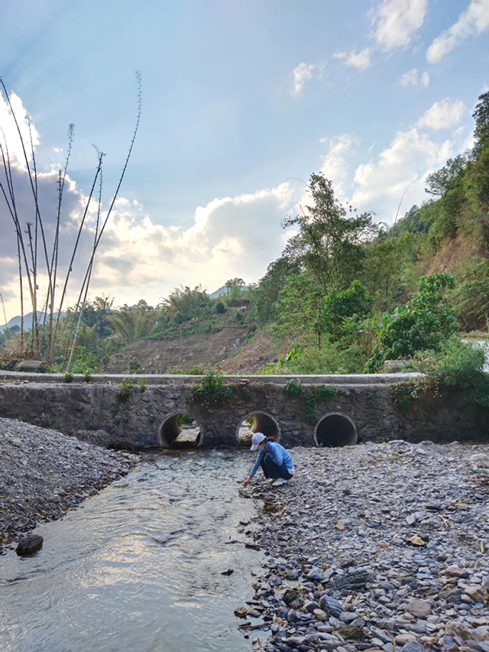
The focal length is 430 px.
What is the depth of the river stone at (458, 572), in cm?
428.1
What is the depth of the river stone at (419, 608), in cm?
387.5
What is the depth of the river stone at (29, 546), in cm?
584.0
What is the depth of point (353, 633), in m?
3.705
